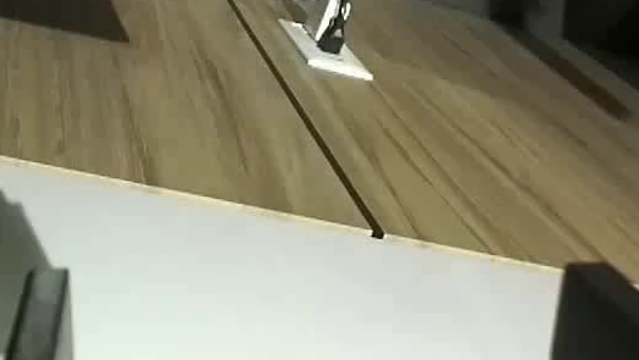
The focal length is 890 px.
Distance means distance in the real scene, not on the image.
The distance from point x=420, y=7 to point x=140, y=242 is 3 ft.
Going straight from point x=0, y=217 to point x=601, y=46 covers 4 ft.
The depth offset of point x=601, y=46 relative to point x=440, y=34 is 1 ft.
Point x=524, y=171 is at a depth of 3 ft.
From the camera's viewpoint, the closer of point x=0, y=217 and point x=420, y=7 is point x=0, y=217.
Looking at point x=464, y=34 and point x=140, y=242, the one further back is point x=464, y=34.
